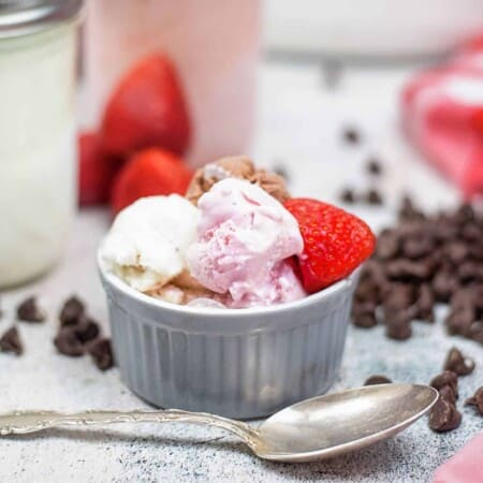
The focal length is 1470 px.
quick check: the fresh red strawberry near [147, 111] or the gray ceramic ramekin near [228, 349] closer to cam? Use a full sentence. When the fresh red strawberry near [147, 111] and the gray ceramic ramekin near [228, 349] are compared by distance to the camera, the closer is the gray ceramic ramekin.
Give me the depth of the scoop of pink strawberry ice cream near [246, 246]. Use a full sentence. Measured from the camera, the scoop of pink strawberry ice cream near [246, 246] is 0.471 meters away.
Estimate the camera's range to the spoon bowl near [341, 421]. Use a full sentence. The camera is separated from the spoon bowl near [341, 421] by 0.478 meters.
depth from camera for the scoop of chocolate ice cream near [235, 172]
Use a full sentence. The scoop of chocolate ice cream near [235, 172] appears at a camera distance of 0.503 meters.
